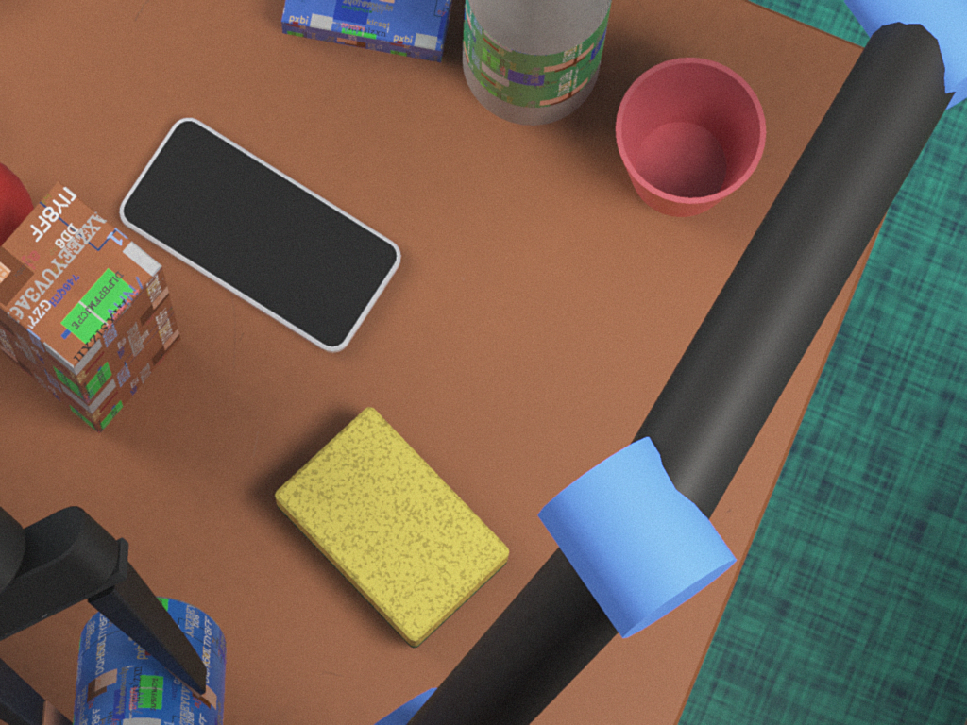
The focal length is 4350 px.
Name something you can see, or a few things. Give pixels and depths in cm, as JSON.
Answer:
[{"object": "box", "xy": [82, 308], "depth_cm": 217.5}, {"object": "cup", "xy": [689, 135], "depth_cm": 239.1}]

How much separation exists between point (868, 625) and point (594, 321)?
0.912m

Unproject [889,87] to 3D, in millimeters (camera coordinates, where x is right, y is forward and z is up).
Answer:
(171, 1835, 116)

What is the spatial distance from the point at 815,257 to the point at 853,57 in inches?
24.41

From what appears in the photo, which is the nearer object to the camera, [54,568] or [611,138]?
[54,568]

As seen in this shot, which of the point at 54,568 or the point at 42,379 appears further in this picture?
the point at 42,379

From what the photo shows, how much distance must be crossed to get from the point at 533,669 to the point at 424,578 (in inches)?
16.93

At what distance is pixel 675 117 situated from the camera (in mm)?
2385

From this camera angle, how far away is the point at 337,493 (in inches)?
91.31

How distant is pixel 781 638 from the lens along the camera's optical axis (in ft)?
10.590

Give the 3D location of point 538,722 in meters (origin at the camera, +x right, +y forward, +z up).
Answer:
(0.030, 2.332, -0.193)

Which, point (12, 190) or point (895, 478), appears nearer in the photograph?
point (12, 190)

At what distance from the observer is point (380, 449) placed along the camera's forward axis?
2.324 m

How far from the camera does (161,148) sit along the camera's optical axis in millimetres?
2380

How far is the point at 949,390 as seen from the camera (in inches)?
128.57

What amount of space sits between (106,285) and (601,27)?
296mm

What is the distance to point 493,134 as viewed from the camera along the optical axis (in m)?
2.393

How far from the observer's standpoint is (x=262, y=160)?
2.381 meters
